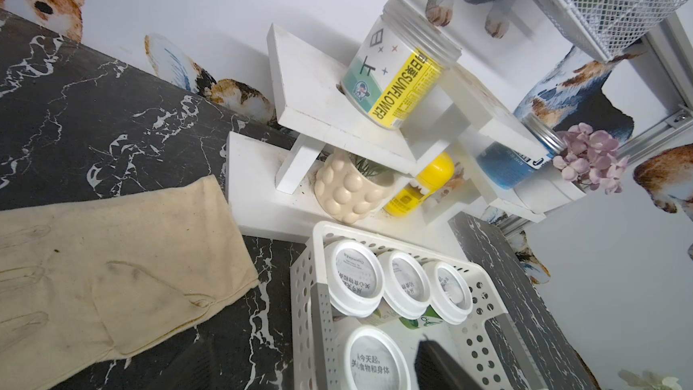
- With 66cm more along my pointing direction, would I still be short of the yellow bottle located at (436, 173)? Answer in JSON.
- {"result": false}
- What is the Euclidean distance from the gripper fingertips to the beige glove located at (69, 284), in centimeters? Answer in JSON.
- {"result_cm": 20.3}
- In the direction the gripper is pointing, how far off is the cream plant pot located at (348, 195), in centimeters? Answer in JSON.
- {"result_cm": 25.7}
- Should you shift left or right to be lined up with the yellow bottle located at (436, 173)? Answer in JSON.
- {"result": "right"}
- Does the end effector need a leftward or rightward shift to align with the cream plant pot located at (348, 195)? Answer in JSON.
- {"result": "right"}
